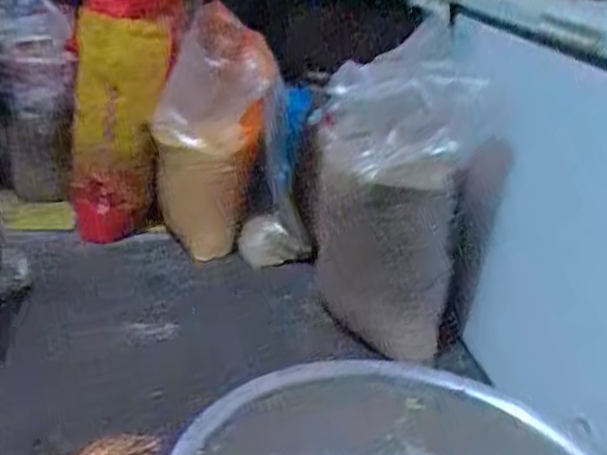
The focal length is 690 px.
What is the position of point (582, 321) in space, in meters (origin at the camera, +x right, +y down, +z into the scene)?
(0.729, 0.246, 1.814)

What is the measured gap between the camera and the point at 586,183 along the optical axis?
164.9cm

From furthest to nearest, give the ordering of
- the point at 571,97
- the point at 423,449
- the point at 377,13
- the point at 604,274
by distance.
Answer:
the point at 377,13 > the point at 604,274 > the point at 571,97 > the point at 423,449

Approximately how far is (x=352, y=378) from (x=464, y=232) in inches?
29.26

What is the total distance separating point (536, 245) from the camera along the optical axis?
1.698 metres

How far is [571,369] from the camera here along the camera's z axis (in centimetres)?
185.5

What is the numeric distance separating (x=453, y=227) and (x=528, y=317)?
37.6 centimetres

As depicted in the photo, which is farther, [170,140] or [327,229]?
[170,140]

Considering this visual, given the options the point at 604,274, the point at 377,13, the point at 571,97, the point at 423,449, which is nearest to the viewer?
the point at 423,449

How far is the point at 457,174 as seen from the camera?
4.998 feet

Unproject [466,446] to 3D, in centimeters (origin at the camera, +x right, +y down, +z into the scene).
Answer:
(23.0, 30.9, 96.8)

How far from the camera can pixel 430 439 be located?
978 millimetres

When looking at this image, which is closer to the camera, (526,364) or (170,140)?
(526,364)

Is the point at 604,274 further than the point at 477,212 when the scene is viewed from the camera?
Yes

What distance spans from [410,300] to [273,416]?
875 millimetres

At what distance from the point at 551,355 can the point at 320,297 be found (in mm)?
633

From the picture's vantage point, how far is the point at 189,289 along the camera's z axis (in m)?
2.044

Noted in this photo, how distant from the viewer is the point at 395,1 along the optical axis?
2.020 metres

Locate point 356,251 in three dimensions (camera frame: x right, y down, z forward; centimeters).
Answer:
(13.6, 6.1, 176.5)

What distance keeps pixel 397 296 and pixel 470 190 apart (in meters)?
0.352

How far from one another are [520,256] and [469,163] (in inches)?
13.28

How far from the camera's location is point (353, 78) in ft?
5.080

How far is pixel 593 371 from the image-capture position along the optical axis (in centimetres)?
185.5
